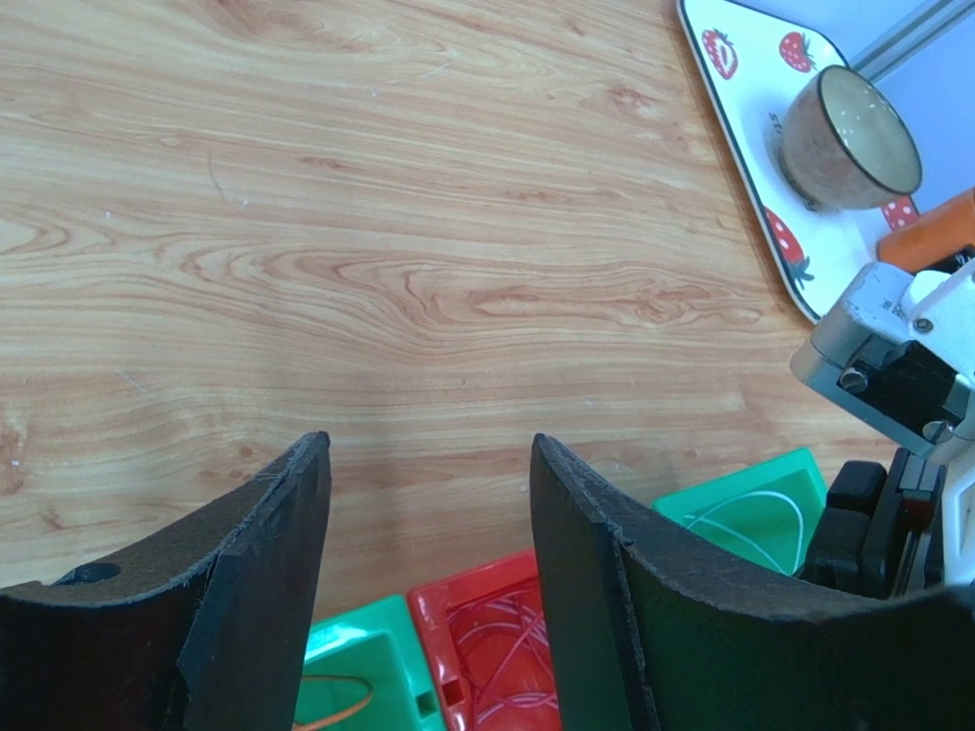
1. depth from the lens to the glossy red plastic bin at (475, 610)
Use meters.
Around 0.232 meters.
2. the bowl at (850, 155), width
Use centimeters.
Around 11.6 centimeters.
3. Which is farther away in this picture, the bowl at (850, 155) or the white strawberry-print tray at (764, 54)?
The white strawberry-print tray.
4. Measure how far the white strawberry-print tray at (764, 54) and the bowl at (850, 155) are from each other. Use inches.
Around 8.0 inches.
